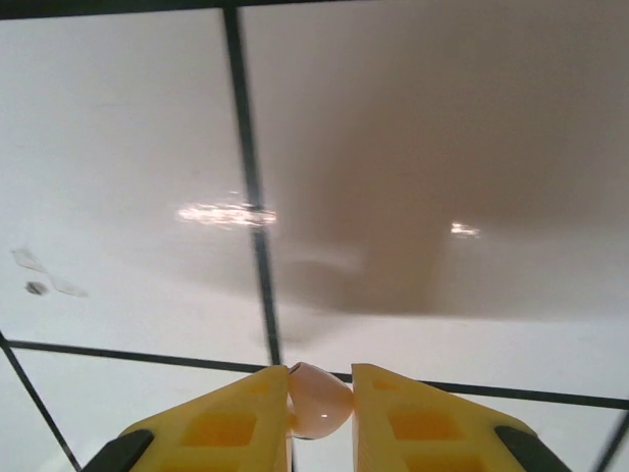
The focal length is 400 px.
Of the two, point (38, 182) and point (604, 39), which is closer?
point (604, 39)

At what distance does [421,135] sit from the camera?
3.23 inches

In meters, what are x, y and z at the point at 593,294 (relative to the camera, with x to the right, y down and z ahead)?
(0.066, 0.014, 0.094)

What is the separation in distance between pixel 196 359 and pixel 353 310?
5.6 cm

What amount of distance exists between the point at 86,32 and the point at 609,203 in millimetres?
114

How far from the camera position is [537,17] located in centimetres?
6.9

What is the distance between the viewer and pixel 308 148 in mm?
87

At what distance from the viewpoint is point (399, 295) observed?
10.3 cm

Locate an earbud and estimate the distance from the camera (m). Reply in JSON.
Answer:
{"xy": [319, 405], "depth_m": 0.090}

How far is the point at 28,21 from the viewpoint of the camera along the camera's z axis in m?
0.083

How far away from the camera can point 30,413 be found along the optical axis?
6.38 inches

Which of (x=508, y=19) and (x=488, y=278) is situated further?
(x=488, y=278)

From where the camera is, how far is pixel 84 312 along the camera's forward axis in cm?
12.6

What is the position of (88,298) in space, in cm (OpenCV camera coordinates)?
(-6.9, 1.9, 12.2)

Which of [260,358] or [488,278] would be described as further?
[260,358]

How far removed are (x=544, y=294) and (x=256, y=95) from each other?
0.266 feet

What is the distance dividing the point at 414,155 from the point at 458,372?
66mm

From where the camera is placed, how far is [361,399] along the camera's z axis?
0.073 metres
